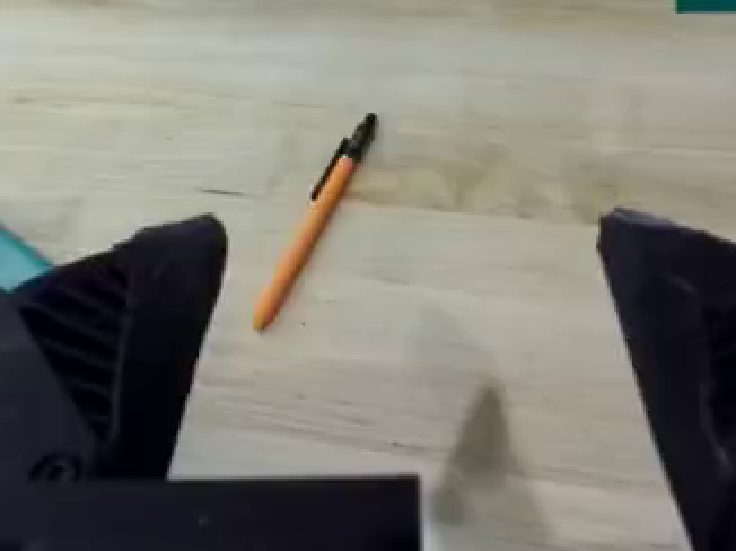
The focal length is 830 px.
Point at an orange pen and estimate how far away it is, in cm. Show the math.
Pixel: (355, 143)
Opposite edges: (255, 326), (370, 114)
Size in pixels = sqrt((370 - 255)**2 + (326 - 114)**2) = 241 px
True size ~ 14.3 cm
Depth = focal length * true size / size in pixels = 830 * 14.3 / 241 = 49.2 cm
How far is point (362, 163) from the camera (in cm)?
50.1
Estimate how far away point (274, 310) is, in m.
0.468
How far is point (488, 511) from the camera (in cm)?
40.4
